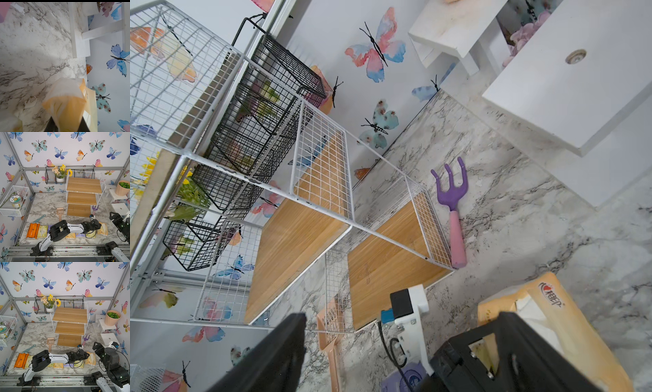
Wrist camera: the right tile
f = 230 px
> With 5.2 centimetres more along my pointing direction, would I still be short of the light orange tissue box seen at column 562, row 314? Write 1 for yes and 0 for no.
1
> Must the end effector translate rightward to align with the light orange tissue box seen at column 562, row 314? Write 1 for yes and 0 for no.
1
